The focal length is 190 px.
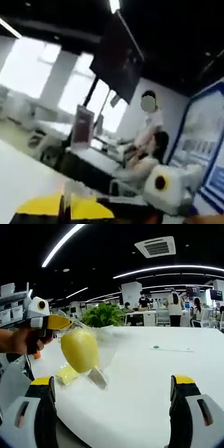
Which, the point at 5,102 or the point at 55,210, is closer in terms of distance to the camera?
the point at 55,210

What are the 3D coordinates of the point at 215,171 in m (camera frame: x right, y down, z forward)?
(1.252, 0.686, 1.948)

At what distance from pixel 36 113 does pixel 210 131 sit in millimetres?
3710

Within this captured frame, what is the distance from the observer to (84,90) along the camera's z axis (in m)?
4.757

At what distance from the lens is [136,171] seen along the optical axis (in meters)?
1.678

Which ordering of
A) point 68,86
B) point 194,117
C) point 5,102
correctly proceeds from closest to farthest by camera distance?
point 194,117, point 5,102, point 68,86

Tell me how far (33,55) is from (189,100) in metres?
4.339

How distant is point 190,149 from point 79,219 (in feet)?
11.066

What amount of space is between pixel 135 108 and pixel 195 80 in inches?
63.28

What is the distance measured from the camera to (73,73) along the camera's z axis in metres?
4.829

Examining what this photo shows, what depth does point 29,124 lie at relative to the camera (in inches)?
175.04

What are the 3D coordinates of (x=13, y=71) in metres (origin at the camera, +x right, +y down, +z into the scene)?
(-2.729, -1.163, 4.823)

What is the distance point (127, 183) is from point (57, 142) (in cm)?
106.7

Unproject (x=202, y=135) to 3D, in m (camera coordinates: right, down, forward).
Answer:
(1.481, 0.377, 2.838)

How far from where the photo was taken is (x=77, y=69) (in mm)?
4860

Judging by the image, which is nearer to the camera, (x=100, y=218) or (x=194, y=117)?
(x=100, y=218)

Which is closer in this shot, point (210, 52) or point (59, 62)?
point (210, 52)

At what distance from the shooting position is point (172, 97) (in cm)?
449.8

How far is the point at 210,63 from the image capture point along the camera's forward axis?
3264mm

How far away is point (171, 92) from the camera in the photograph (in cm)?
452.4

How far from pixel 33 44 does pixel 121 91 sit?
4.752 metres

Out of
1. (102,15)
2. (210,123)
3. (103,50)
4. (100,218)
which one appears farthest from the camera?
(102,15)

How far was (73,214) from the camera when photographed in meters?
0.084
